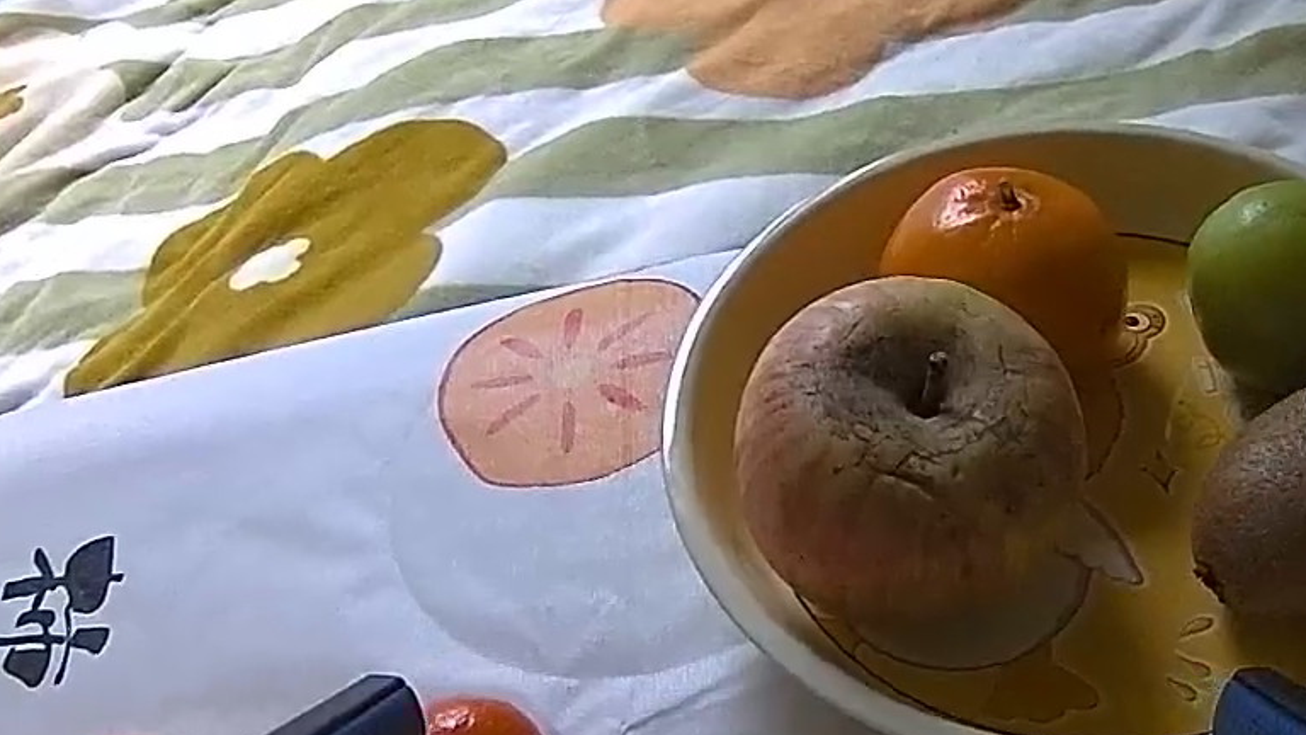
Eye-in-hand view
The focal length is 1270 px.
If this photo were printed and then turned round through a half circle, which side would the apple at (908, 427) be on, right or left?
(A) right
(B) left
(B)

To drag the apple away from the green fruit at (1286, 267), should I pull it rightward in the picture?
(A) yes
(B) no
(B)

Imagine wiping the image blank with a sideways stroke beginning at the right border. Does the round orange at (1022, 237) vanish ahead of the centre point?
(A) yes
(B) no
(A)

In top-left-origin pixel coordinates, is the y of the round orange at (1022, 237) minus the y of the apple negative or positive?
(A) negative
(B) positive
(A)

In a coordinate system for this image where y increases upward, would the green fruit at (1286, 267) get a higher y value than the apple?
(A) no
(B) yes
(B)

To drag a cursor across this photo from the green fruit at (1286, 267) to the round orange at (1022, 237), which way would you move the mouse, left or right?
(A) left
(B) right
(A)

